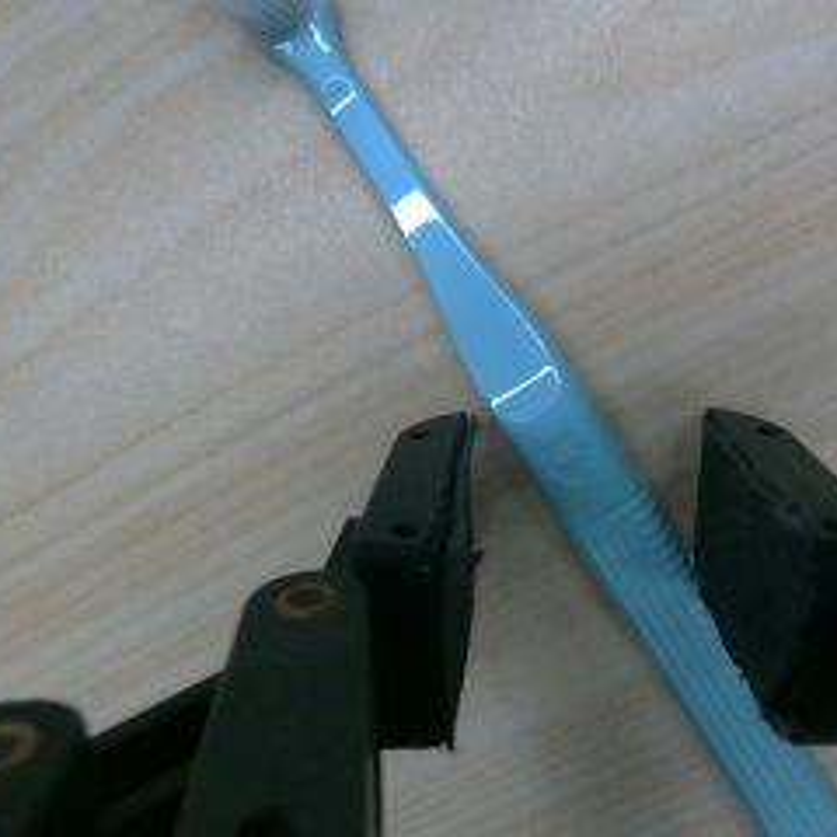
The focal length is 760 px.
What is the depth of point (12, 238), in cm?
10.9
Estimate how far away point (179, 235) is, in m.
0.11
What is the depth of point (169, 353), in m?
0.11
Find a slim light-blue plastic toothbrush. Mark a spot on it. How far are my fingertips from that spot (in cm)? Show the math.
Where the fingertips would meet: at (591, 469), depth ≈ 11.4 cm
Slim light-blue plastic toothbrush: at (521, 357), depth ≈ 11.0 cm
Forward = object depth - fingertip depth = 11.0 - 11.4 = -0.4 cm
Right of the fingertips ≈ -1.0 cm
Down from the fingertips ≈ -1.6 cm
Straight-line distance = √(forward² + right² + down²) = √((-0.4)² + (-1.0)² + (-1.6)²) = 1.9 cm
